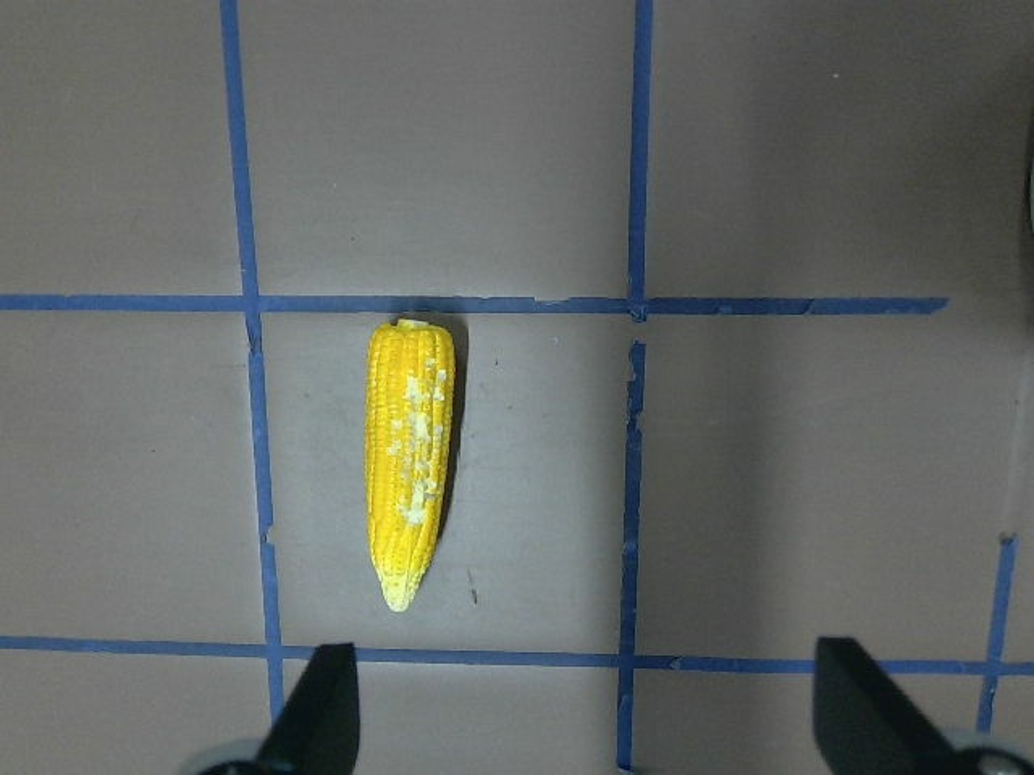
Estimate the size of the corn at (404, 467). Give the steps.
True size: about 18.2 cm
Endpoints: (395, 609), (414, 322)
Apparent size = sqrt((414 - 395)^2 + (609 - 322)^2) = 288 px
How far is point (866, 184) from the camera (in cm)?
43.6
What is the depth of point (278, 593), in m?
0.507
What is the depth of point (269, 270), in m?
0.462
